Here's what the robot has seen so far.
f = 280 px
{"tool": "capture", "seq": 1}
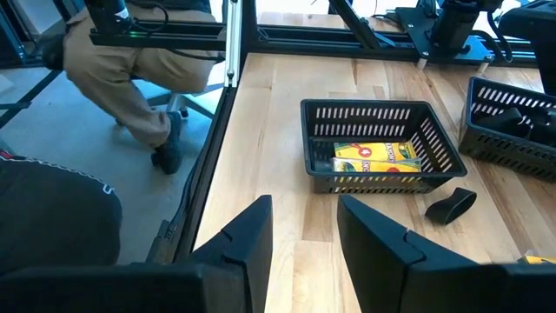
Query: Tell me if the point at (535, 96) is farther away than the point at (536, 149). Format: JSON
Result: {"result": true}
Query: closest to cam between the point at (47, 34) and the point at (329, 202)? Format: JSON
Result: {"result": "point at (329, 202)"}
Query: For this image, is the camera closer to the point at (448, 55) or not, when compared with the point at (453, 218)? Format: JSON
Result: {"result": false}
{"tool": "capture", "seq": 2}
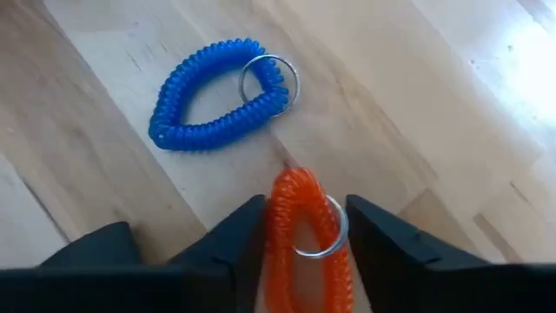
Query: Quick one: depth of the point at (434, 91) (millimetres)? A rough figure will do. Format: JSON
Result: {"result_mm": 117}
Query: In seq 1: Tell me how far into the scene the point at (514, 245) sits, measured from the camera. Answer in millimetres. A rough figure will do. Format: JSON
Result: {"result_mm": 276}
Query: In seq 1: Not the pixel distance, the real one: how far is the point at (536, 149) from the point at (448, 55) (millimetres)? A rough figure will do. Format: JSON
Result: {"result_mm": 249}
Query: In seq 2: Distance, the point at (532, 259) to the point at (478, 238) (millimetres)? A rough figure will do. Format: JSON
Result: {"result_mm": 24}
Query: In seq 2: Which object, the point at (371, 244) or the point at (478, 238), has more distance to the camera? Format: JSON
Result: {"result": "point at (478, 238)"}
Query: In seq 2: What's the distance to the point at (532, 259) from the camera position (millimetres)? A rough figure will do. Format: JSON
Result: {"result_mm": 111}
